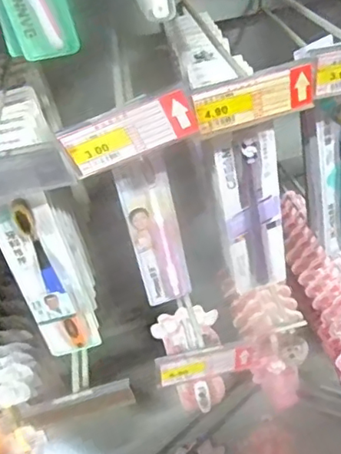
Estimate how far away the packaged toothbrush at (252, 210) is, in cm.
56.0
